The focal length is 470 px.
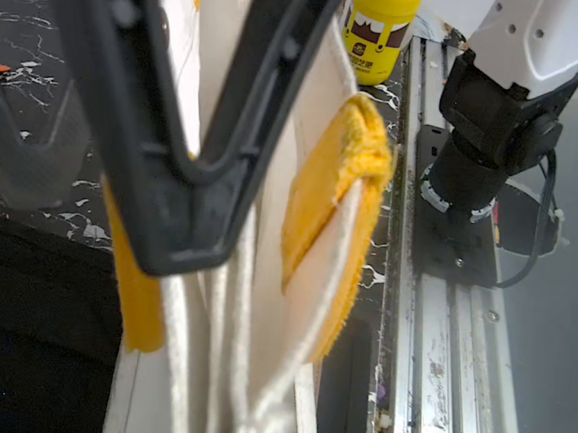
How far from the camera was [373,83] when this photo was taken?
61.0 cm

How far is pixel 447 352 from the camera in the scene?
1.285ft

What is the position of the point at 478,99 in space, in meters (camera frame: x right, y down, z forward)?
(0.142, -0.083, 0.389)

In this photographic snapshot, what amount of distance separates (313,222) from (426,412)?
0.314m

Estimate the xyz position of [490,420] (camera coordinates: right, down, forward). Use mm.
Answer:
(144, 141, 360)

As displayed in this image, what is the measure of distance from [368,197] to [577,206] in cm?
53.6

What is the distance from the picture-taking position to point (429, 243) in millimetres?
457

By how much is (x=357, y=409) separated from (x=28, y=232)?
0.287 meters

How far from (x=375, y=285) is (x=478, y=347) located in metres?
0.091

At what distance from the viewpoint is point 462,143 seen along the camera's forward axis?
1.417 feet

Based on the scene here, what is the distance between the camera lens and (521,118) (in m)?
0.374

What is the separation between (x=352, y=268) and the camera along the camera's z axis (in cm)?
8.0

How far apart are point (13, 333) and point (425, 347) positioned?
12.26 inches

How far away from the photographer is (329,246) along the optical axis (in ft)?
0.264

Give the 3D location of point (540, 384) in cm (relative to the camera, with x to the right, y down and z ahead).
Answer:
(19.1, 12.4, 38.9)

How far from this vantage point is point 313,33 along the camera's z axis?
0.067 meters

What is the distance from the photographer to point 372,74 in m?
0.601
